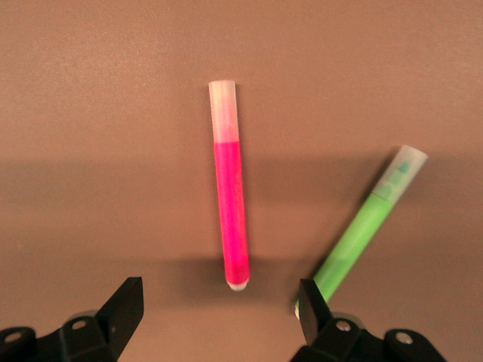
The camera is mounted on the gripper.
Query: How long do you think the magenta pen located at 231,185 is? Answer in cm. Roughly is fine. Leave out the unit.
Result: 13
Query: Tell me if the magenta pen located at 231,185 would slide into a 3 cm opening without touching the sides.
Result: yes
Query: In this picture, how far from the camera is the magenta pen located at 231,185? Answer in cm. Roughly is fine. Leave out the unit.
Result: 18
